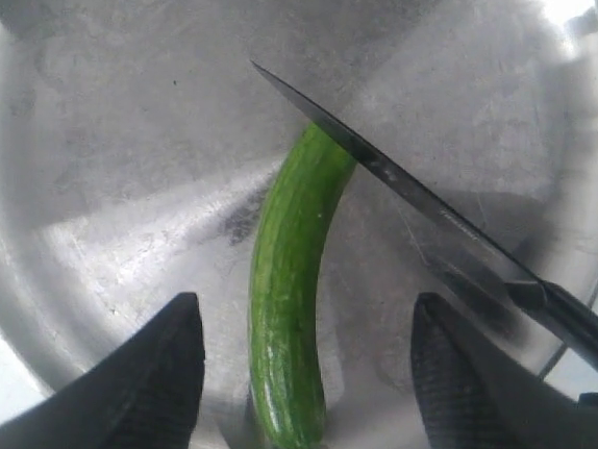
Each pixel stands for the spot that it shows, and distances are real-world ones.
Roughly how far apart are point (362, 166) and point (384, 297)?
50 millimetres

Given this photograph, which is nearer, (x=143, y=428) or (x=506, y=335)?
(x=143, y=428)

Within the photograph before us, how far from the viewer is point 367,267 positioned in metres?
0.195

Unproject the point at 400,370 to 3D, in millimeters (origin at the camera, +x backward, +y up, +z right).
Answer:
(-198, -55, 38)

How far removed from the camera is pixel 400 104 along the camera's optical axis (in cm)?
19.1

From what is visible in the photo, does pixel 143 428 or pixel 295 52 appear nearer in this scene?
pixel 143 428

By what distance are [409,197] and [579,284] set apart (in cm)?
7.1

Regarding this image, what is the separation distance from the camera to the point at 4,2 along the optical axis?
173mm

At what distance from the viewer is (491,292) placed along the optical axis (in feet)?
0.654

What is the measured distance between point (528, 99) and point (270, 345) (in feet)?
0.438

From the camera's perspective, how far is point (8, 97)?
0.175m

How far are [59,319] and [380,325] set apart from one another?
11.4 cm

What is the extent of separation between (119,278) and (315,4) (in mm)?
123

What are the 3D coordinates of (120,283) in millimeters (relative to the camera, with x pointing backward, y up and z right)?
(-183, -21, -63)

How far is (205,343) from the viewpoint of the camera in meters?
0.189

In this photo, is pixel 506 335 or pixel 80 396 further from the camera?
pixel 506 335

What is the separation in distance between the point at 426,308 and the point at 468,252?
100 mm

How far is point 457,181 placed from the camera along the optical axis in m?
0.194

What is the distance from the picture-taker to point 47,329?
18.1 cm

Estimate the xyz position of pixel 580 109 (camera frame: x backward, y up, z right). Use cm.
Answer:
(-19.5, 4.4, 10.8)

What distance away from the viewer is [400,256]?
19.6cm
